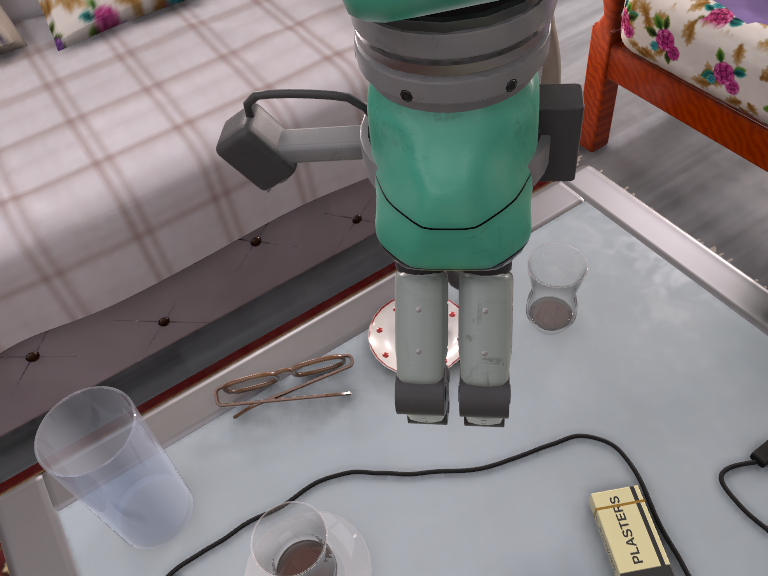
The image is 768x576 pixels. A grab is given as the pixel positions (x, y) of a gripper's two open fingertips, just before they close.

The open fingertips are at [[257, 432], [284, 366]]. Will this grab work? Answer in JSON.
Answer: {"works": true}

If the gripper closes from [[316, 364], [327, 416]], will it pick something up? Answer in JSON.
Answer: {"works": true}

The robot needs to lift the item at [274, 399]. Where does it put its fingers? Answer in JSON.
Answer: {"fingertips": [[288, 359], [294, 426]]}

